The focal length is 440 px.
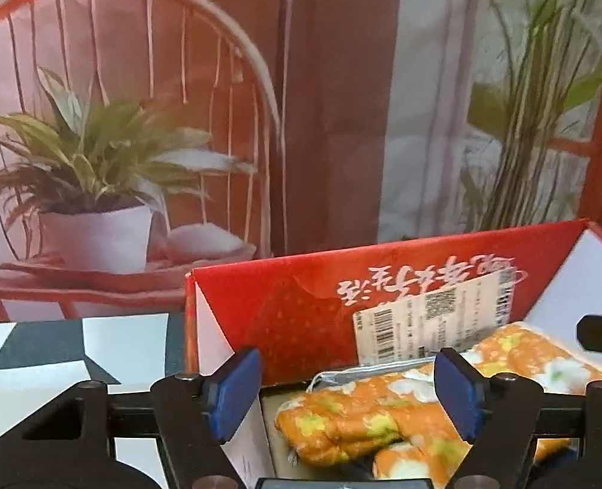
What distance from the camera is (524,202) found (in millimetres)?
496

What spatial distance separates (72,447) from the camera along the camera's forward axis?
66 millimetres

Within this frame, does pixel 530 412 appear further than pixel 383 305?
No

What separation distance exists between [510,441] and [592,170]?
1.791 feet

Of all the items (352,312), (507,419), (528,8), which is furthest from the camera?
(528,8)

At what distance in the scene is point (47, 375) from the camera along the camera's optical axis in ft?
1.13

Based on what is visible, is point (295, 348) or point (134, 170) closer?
point (295, 348)

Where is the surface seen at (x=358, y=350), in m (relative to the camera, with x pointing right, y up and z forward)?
(0.040, -0.075, 0.308)

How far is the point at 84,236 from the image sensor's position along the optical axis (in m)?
0.47

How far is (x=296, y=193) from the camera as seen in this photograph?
1.536 feet

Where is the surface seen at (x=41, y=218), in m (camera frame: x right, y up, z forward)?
(-0.301, 0.030, 0.451)

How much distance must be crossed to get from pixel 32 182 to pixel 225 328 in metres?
0.32

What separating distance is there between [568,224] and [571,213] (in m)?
0.28

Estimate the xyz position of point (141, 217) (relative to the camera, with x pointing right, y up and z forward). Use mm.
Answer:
(-175, 30, 464)

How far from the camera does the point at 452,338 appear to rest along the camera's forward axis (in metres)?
0.32

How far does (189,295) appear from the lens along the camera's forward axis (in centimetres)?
24.2

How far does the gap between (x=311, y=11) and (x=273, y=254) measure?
0.876ft

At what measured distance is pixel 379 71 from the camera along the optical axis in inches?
15.68

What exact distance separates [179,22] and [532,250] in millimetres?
352

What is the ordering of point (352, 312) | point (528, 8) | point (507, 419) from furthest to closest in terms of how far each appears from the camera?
point (528, 8), point (352, 312), point (507, 419)

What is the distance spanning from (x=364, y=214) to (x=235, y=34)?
23.8 centimetres

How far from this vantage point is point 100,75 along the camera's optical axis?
0.37 m

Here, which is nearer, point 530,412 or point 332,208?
point 530,412
